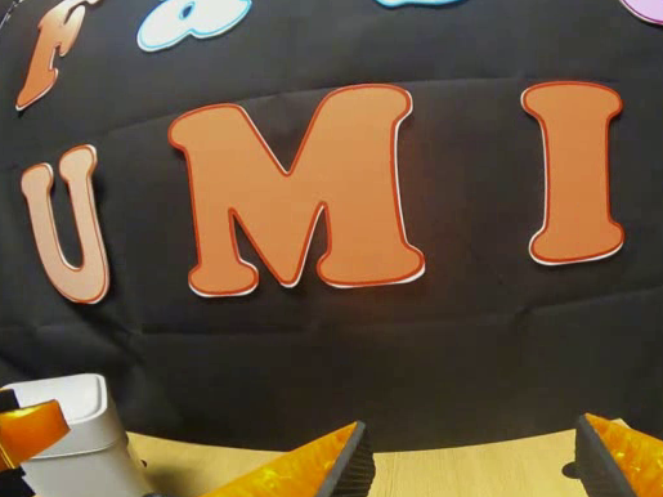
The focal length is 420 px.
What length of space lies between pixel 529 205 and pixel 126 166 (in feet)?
1.800

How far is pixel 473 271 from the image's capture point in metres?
0.488

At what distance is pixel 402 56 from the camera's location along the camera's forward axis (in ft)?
1.491

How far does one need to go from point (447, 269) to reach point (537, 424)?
0.323 m

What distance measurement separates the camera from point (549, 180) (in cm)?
45.2

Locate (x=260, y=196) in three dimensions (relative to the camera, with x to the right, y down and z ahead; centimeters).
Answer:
(-8.8, -7.0, 49.9)

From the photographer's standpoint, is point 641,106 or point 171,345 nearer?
point 641,106

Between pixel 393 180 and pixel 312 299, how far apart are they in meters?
0.194

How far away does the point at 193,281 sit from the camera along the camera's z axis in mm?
541

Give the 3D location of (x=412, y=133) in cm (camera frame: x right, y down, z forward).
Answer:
(9.1, -15.5, 46.7)

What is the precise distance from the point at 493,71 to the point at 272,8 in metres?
0.311

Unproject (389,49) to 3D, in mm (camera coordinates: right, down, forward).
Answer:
(56, -276, 455)

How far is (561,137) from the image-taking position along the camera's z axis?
0.439 meters

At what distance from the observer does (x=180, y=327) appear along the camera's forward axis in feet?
1.861

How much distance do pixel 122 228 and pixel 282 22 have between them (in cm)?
38.0

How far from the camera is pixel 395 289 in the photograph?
0.504m

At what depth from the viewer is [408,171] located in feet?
1.558

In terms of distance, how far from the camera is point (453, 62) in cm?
44.7

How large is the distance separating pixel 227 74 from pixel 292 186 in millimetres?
195
